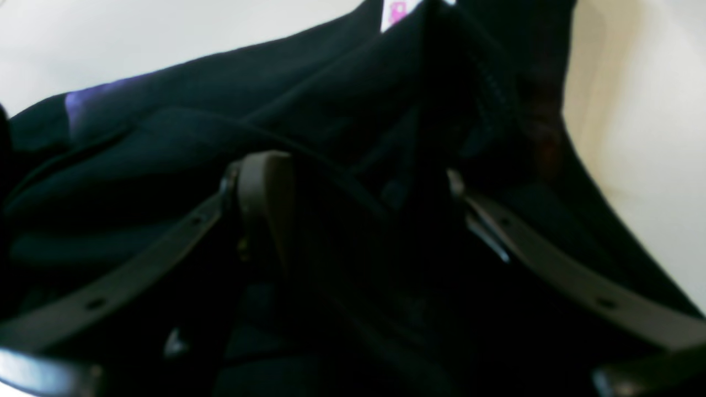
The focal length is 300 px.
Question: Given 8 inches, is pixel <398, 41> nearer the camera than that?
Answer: yes

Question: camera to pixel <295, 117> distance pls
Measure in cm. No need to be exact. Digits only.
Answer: 12

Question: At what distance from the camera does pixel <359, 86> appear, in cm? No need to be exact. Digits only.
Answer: 11

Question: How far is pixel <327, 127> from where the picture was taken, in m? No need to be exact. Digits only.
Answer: 0.12

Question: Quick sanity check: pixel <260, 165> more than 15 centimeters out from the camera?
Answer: no

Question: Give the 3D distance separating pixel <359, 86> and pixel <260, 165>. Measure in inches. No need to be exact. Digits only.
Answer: 2

